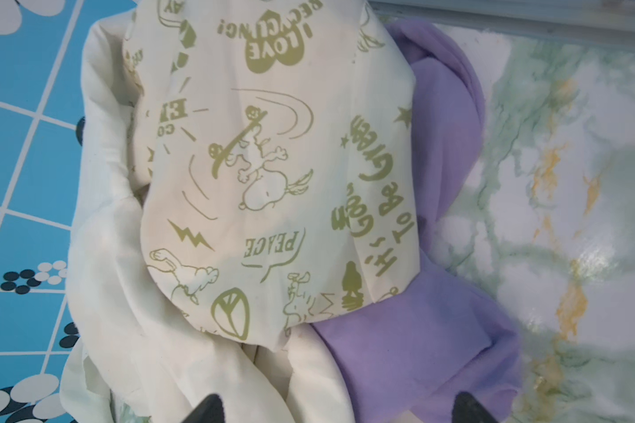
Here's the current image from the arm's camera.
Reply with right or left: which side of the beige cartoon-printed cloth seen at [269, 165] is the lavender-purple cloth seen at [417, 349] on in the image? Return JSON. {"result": "right"}
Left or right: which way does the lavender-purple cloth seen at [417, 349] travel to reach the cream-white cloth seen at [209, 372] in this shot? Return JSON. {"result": "left"}
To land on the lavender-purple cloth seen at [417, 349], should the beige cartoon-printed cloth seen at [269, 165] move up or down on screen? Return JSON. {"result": "down"}
